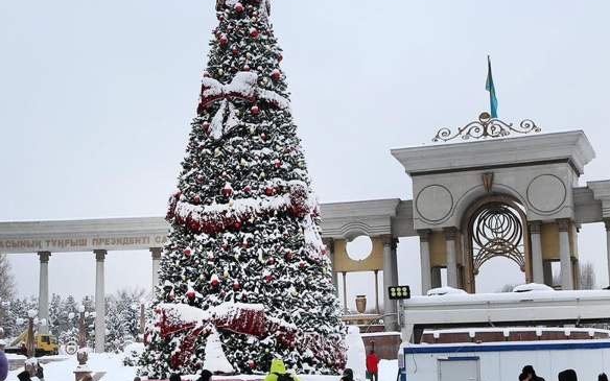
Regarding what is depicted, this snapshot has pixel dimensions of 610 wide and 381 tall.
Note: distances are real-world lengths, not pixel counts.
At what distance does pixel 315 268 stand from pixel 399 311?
17657 millimetres

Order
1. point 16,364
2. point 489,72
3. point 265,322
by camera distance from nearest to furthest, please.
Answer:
1. point 265,322
2. point 16,364
3. point 489,72

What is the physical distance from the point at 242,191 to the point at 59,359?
24.3 meters

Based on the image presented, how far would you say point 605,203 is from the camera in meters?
48.6

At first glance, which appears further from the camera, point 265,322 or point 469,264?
point 469,264

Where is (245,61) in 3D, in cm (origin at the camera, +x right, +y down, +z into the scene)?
(-172, -373, 2765)

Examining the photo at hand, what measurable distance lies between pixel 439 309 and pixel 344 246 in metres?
16.0

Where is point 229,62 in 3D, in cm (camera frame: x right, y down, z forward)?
(-221, -372, 2774)

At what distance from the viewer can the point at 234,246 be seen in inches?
1037

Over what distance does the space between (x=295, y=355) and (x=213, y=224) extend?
4.27m

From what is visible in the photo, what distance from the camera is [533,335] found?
32.3 m

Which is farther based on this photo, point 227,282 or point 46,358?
point 46,358

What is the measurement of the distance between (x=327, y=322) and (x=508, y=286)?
2752 cm

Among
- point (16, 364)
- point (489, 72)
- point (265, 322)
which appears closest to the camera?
point (265, 322)

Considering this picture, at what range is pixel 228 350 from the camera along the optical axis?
2558 centimetres

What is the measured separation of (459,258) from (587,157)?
891 cm

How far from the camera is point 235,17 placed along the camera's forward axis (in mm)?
28196

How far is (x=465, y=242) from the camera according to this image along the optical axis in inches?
1926

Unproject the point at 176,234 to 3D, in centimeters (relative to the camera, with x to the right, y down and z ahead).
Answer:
(-373, 126, 2721)

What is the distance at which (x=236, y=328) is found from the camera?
83.3 feet

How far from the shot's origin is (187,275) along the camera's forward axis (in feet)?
86.8

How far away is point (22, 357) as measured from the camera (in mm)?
48481

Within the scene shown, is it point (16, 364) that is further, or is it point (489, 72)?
point (489, 72)
